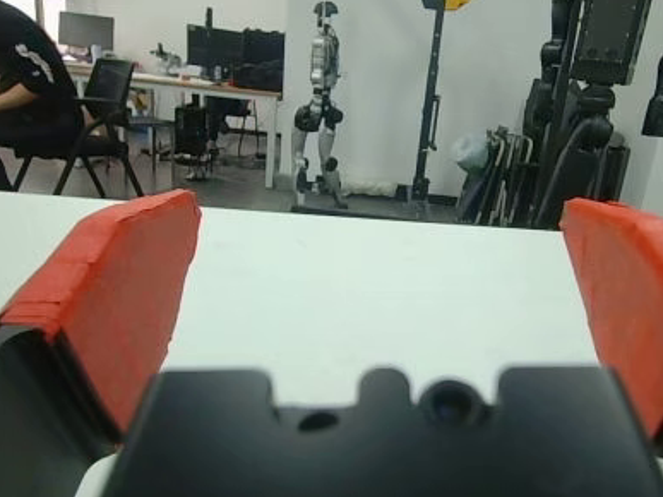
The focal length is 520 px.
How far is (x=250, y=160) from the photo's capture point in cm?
420.2

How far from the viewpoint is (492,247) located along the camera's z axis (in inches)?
24.66

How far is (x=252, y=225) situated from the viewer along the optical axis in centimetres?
61.6

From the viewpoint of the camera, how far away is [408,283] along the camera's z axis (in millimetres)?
478

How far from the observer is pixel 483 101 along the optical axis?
9.788 feet

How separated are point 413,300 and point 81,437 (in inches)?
14.56

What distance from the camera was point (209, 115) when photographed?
151.96 inches

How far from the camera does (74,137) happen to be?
256.9 cm

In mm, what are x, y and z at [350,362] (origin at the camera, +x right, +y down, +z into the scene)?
(12, 74, 331)

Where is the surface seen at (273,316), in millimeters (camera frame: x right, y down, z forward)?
(-43, 50, 388)

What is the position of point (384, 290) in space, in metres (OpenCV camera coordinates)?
(0.048, 0.038, 0.457)

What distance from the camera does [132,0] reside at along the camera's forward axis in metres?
4.397

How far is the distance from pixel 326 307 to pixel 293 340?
0.062 meters

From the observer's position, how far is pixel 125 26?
4.477 meters

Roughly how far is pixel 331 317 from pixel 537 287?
0.231 meters
